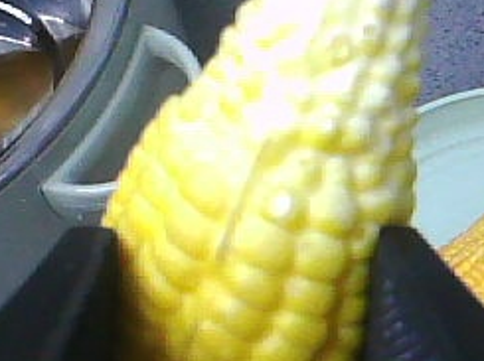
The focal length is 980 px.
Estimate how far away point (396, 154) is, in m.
0.119
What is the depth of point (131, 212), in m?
0.123
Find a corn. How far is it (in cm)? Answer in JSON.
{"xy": [261, 184], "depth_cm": 11.4}
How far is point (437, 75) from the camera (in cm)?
47.2
